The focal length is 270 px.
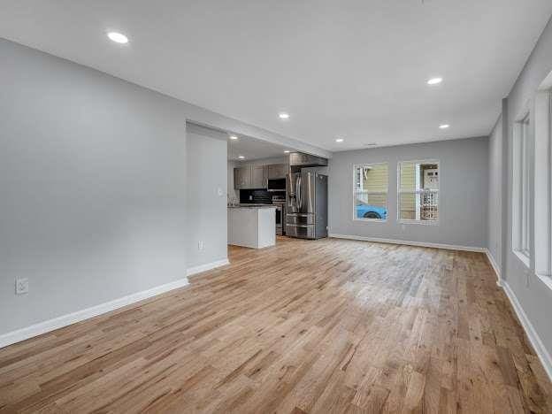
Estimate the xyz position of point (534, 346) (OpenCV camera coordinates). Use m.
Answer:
(1.99, 1.07, 2.06)

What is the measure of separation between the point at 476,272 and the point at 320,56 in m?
4.03

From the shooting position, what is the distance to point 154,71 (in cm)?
273

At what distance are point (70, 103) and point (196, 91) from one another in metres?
1.28

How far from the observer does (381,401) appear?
1.52 meters

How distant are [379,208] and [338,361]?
5.81 metres

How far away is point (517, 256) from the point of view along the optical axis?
9.24 feet

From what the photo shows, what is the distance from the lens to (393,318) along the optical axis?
2584 mm

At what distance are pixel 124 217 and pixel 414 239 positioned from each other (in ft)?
20.2

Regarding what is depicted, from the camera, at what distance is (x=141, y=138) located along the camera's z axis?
3.07m

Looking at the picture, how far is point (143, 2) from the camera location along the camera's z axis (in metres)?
1.77

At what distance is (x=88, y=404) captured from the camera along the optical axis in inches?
59.7

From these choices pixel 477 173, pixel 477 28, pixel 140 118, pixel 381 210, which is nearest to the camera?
pixel 477 28

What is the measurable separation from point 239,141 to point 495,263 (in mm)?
5024

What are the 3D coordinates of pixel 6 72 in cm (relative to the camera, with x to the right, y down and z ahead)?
(-216, -108, 215)

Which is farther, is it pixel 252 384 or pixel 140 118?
pixel 140 118

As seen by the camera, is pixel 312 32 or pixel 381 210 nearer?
pixel 312 32

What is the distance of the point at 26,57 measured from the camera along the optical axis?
225 cm

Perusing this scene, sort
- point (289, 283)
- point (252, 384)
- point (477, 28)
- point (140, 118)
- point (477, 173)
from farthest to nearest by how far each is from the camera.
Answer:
point (477, 173) → point (289, 283) → point (140, 118) → point (477, 28) → point (252, 384)

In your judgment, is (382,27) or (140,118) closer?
(382,27)

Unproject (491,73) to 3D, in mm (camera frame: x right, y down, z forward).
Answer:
(2237, -1383, 2779)

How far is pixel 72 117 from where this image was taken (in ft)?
8.26

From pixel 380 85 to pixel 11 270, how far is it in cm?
395
